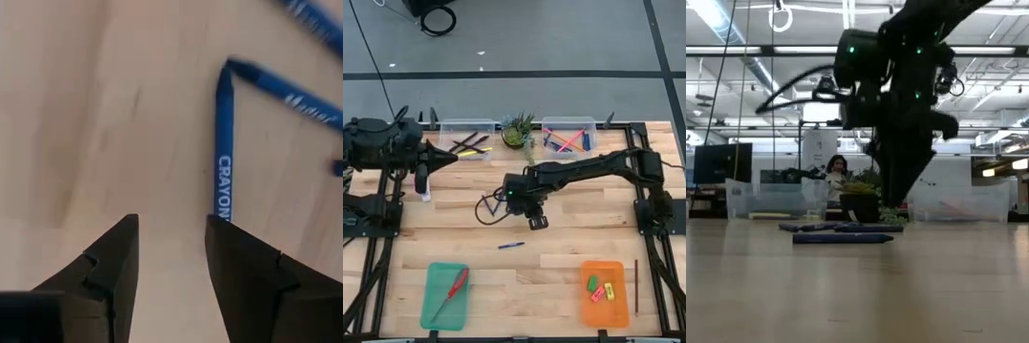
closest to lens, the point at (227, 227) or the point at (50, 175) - The point at (227, 227).
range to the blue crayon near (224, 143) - 136 mm.
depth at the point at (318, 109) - 137 mm.
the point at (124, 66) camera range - 132 mm.
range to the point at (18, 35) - 127 mm.
